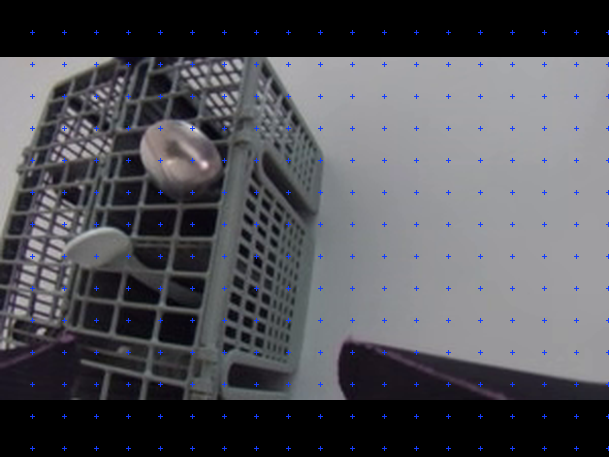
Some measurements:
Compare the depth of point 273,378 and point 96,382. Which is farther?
Point 273,378.

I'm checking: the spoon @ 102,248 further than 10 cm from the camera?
Yep.

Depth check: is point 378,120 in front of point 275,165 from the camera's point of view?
Nope.

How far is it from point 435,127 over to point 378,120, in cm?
~4.0 cm.

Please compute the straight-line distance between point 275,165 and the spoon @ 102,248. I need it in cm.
~9.6 cm.

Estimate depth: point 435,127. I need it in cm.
~29.5 cm.

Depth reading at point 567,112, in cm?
~26.8 cm.

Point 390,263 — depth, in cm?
~27.4 cm.

